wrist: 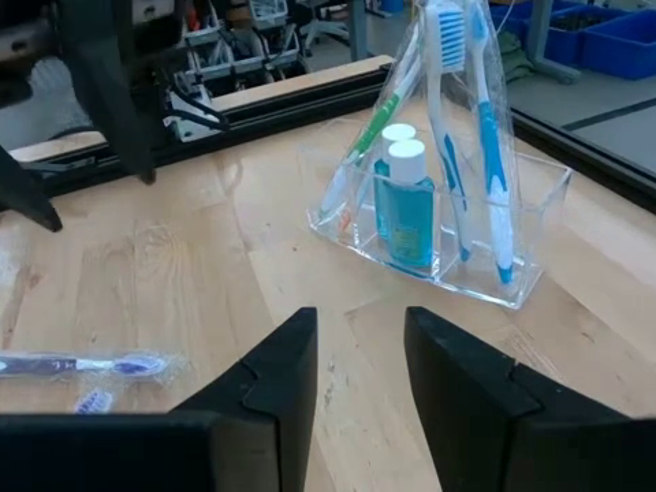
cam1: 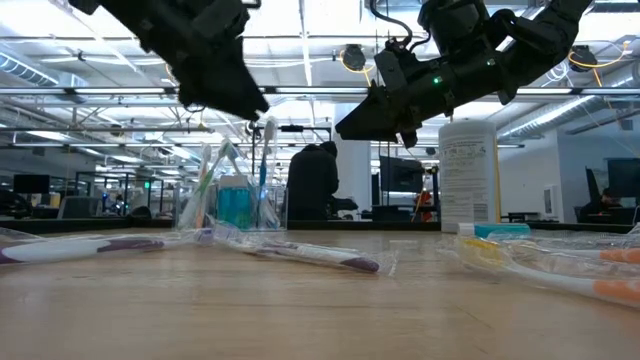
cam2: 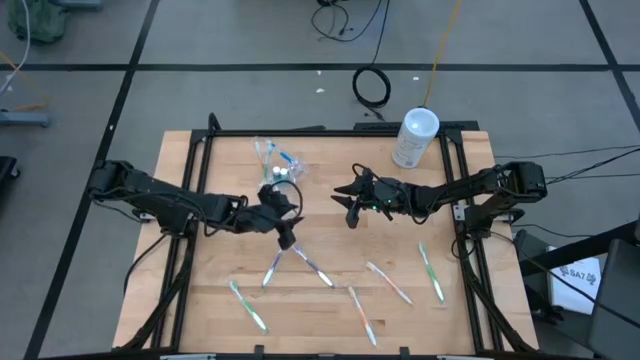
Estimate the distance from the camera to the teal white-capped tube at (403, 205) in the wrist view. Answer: 290 mm
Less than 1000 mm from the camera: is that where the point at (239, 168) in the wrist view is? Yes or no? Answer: yes
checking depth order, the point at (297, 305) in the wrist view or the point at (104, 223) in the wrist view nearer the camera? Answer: the point at (297, 305) in the wrist view
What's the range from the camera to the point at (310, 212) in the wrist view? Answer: 400 mm
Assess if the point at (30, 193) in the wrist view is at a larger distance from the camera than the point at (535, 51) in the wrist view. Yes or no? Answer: no
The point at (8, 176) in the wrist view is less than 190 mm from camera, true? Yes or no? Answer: yes
